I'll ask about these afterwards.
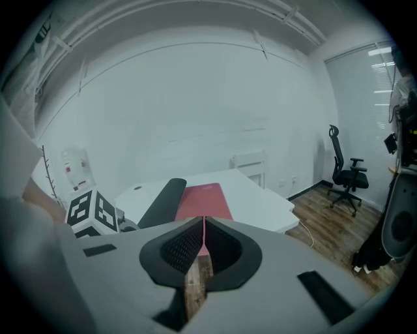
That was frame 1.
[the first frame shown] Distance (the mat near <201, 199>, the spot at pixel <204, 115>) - 72.8 centimetres
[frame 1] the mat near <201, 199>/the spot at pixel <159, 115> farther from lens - The spot at pixel <159, 115>
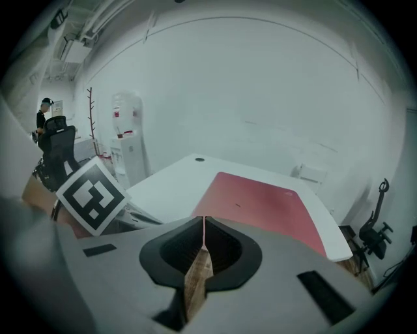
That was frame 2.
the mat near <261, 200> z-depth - 35.1 centimetres
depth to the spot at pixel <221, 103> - 68.8 centimetres
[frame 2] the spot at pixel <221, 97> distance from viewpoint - 67.0 centimetres
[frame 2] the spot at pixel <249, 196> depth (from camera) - 36.7 centimetres
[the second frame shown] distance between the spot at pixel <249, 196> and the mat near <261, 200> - 4.9 centimetres
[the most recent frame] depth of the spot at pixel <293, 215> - 27.5 centimetres
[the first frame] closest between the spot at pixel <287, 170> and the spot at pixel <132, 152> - The spot at pixel <132, 152>
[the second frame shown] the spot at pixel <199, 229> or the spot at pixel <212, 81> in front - The spot at pixel <199, 229>
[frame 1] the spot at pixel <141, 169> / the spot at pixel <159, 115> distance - 53.0 centimetres
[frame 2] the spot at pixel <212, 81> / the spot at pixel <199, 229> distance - 92.8 centimetres
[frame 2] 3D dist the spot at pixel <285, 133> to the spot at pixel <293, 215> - 65.0 centimetres
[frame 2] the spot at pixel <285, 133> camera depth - 63.9 centimetres
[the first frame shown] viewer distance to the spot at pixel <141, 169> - 84.0 centimetres
